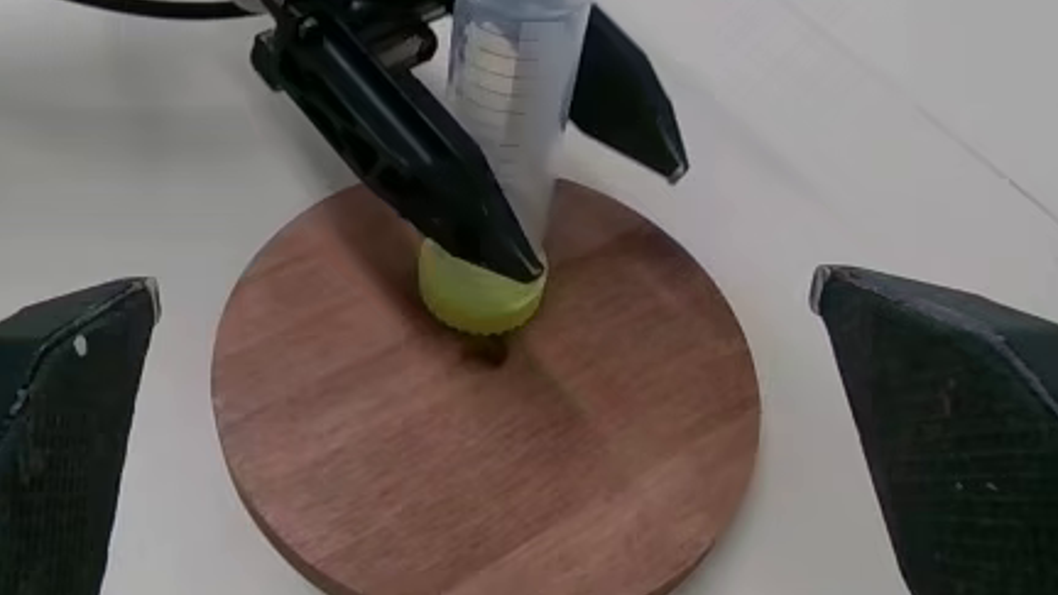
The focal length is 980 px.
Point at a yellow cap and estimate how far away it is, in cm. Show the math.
Location: (483, 287)
Edge pixels: (419, 281), (536, 307)
Size in the image = √((536 - 419)² + (307 - 281)²) = 120 px
Real size ≈ 3.1 cm
Distance = focal length · real size / size in the image = 980 · 3.1 / 120 = 25.3 cm
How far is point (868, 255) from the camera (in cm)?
30.3
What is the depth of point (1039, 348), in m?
0.072
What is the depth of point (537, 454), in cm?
23.7
